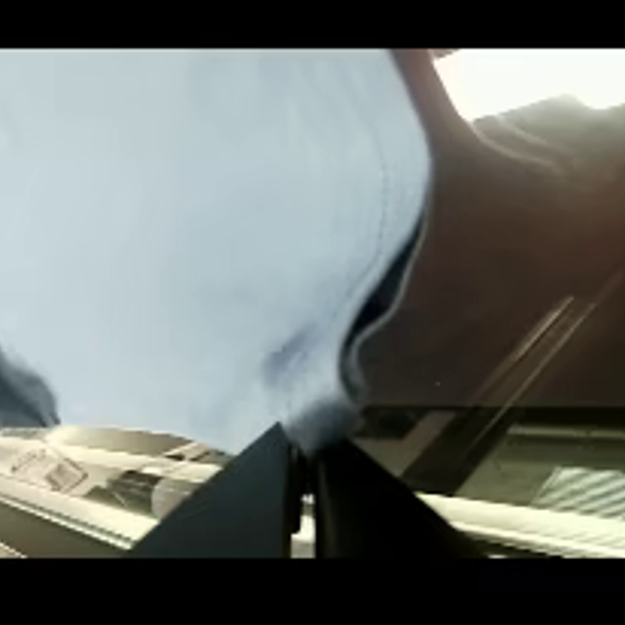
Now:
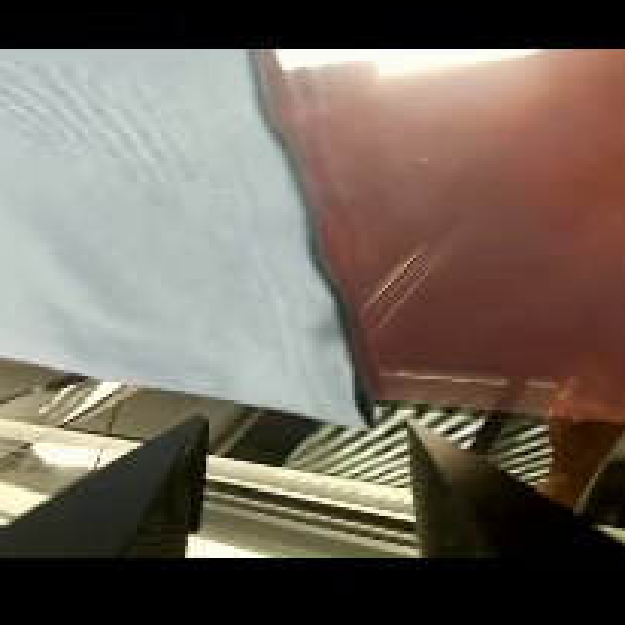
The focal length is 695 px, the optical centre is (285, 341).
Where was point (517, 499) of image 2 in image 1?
on the gripper
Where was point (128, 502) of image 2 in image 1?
on the gripper
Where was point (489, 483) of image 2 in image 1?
on the gripper
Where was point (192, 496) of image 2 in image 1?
on the gripper
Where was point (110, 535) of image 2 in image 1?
on the gripper
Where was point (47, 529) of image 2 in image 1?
on the gripper
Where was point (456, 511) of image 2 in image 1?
on the gripper
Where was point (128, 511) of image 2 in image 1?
on the gripper
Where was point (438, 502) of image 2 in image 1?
on the gripper
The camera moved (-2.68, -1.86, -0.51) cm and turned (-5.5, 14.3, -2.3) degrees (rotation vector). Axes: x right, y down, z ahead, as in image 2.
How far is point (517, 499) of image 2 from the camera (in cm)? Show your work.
In image 1: it moves with the camera, so can't triangulate
Depth ≈ 11.7 cm
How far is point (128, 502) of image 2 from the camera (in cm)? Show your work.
In image 1: it moves with the camera, so can't triangulate
Depth ≈ 11.8 cm
